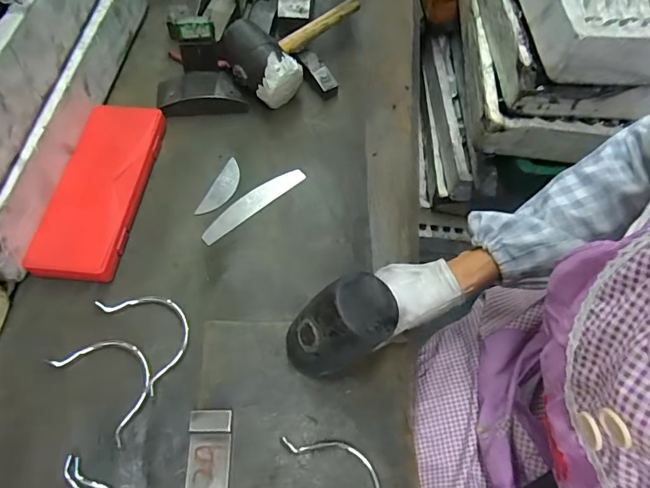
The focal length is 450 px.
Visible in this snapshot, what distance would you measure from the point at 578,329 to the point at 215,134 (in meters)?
0.526

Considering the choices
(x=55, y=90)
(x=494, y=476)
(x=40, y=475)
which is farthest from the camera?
(x=55, y=90)

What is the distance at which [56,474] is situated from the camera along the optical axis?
418mm

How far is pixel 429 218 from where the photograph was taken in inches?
50.64

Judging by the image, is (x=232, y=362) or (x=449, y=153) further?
(x=449, y=153)

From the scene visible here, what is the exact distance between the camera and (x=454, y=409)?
0.527 meters

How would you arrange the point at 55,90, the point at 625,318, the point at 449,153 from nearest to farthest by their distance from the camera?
the point at 625,318 < the point at 55,90 < the point at 449,153

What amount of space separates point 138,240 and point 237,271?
13.6 cm

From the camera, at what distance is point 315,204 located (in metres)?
0.588

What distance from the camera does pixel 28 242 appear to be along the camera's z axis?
1.619ft

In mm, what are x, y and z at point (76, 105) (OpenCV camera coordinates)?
(-324, -180, 577)

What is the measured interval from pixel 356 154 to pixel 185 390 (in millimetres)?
382

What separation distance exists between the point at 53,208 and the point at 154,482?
12.92 inches

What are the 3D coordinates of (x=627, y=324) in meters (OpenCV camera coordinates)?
(0.159, 0.042, 0.247)

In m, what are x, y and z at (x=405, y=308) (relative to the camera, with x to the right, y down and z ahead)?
(0.079, 0.064, 0.456)

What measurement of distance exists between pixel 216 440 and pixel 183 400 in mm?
53

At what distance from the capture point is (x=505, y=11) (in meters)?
0.865

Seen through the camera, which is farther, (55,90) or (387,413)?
(55,90)

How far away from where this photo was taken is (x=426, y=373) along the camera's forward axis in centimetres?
55.7

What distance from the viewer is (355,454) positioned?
1.447ft

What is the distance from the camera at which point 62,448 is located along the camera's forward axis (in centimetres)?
42.9

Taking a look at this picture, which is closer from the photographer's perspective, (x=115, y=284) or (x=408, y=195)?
(x=115, y=284)

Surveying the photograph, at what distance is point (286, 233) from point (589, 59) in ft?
1.676
